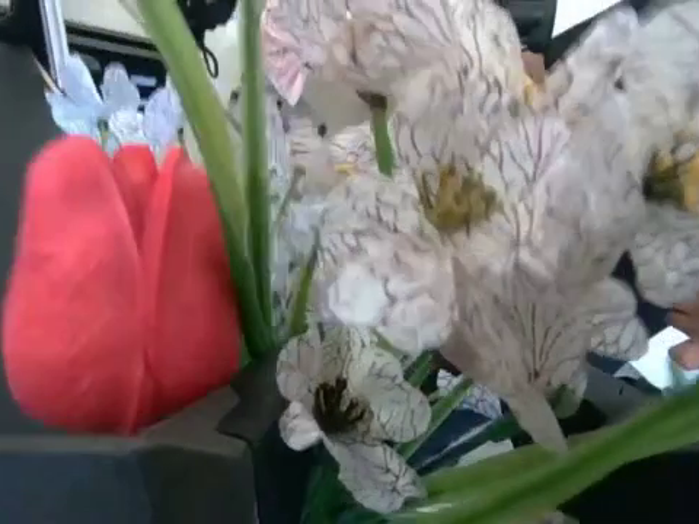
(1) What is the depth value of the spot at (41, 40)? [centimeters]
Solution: 67.8 centimeters
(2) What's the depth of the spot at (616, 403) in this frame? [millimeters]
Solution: 67 millimeters
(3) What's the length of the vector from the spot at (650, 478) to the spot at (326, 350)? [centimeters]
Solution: 4.8 centimeters
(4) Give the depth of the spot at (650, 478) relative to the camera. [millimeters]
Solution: 53 millimeters
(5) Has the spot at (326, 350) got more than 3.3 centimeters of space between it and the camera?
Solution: yes
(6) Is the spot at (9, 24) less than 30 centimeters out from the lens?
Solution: no
